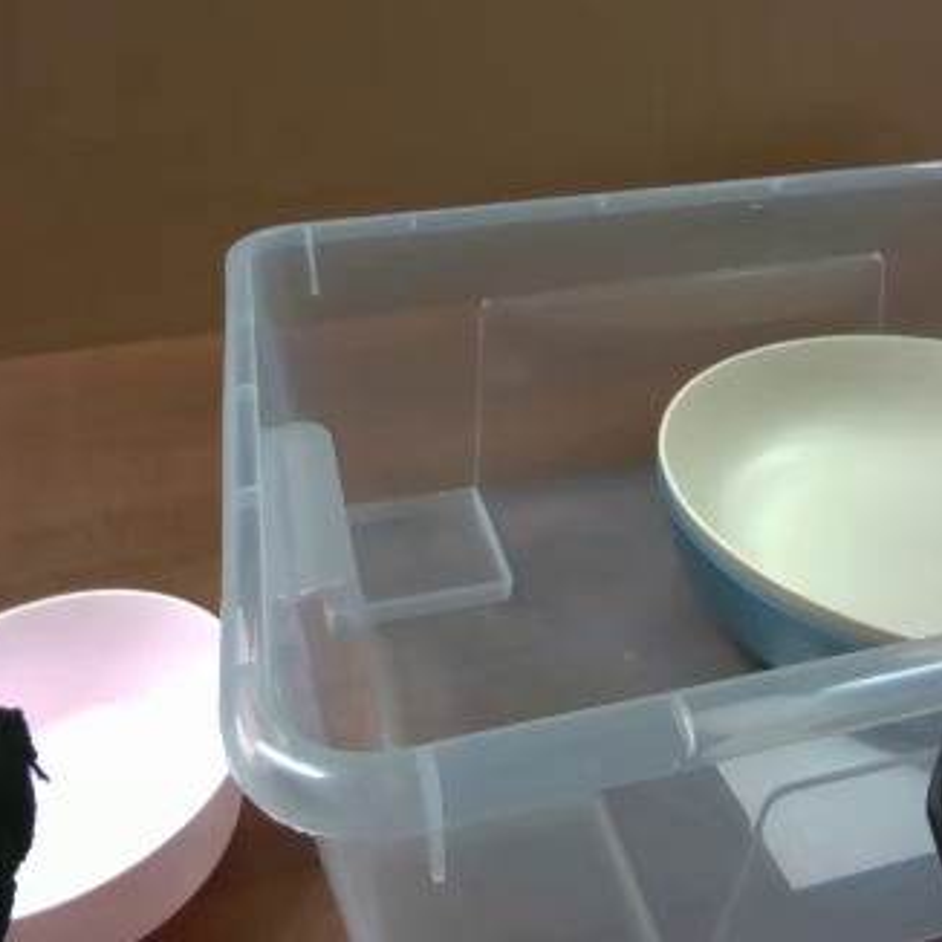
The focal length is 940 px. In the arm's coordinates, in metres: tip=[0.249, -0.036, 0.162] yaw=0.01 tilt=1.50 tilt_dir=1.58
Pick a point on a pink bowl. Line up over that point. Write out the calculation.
Pink bowl: pixel (96, 657)
Where the gripper would land: below the image
Gap right in the image ≈ -0.135 m
Gap up in the image ≈ 0.165 m
Image right, in the arm's axes = (cos(yaw), sin(yaw)) = (cos(0.01), sin(0.01)) = (1.000, 0.010)
Image up, in the arm's axes = (-sin(yaw), cos(yaw)) = (-0.010, 1.000)
Move = gap right · image right + gap up · image up = -0.135 · (1.000, 0.010) + 0.165 · (-0.010, 1.000) = (-0.137, 0.164) m
Target = tip + move = (0.249, -0.036) + (-0.137, 0.164) = (0.112, 0.128) m
Length of the move = √((-0.137)² + 0.164²) = 0.214 m
Already lined up (within 0.02 m)? 0.214 ≥ 0.02, so no
